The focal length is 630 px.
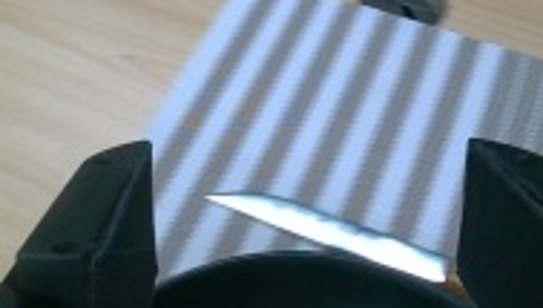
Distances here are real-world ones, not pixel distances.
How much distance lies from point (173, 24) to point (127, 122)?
67mm

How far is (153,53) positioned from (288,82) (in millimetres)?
75

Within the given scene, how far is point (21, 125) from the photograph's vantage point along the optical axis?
313mm

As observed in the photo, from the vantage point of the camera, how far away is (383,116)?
1.024 feet

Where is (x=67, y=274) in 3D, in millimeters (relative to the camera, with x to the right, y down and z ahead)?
(-22, 13, 67)

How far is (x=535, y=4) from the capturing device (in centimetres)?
34.9

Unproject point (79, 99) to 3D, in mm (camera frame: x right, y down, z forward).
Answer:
(-100, -28, 321)

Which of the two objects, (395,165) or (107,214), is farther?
(395,165)

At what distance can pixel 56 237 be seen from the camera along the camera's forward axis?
0.232 feet

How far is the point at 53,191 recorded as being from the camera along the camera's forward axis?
294 mm

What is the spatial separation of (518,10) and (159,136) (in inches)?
8.22

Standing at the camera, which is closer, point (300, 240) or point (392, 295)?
point (392, 295)

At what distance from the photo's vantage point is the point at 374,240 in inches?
10.87

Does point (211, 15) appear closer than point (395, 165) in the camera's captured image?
No

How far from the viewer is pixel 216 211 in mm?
287

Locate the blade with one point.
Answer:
[326,228]

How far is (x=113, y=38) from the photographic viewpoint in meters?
0.340

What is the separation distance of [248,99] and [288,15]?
0.060 m
